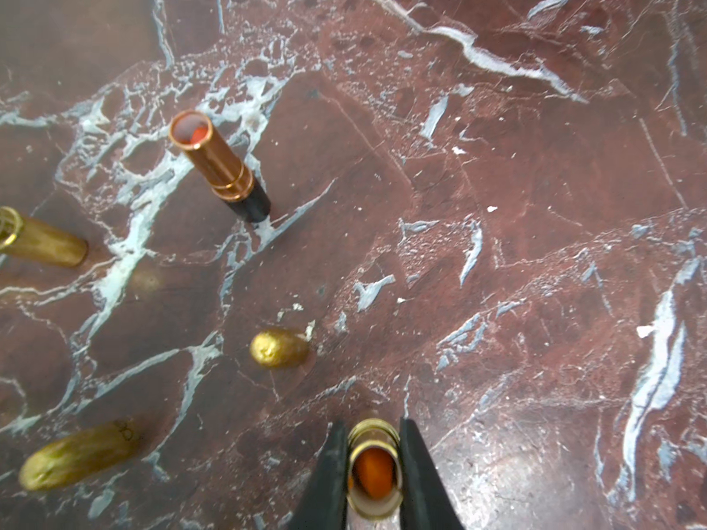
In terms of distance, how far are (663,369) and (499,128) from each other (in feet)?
0.508

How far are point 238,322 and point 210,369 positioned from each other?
0.083 feet

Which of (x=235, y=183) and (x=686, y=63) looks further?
(x=686, y=63)

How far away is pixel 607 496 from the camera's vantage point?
0.134 m

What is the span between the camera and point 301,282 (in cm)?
16.7

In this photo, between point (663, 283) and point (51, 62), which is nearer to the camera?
point (663, 283)

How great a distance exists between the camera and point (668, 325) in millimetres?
150

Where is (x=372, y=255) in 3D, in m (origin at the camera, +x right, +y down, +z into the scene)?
(0.011, -0.005, 0.168)

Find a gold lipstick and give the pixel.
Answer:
(374, 472)

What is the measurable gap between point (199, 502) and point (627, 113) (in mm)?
322

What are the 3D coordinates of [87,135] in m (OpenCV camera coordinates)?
(-0.165, -0.076, 0.197)

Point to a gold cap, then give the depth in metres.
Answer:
[279,348], 0.126 metres

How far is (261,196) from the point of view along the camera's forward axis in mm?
164

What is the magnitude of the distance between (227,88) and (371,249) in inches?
5.53

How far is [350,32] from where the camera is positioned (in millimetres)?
207

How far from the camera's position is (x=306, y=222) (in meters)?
0.175

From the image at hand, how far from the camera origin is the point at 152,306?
16.9 centimetres

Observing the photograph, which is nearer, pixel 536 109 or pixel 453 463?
pixel 453 463

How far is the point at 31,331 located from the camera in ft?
0.556
